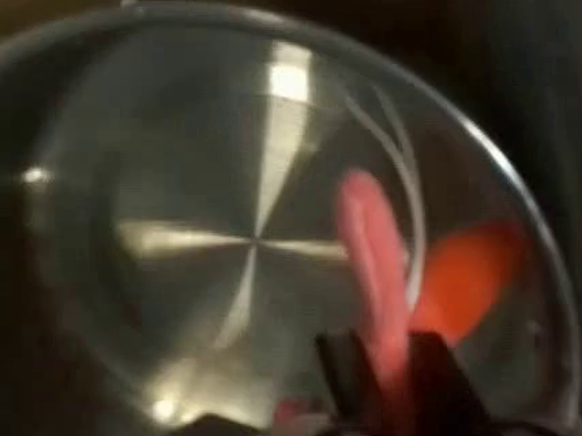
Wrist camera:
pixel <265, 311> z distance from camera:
219 millimetres
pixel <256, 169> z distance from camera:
209 millimetres
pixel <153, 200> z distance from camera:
214 millimetres
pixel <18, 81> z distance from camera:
183 millimetres
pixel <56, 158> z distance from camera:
206 millimetres
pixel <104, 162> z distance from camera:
209 millimetres
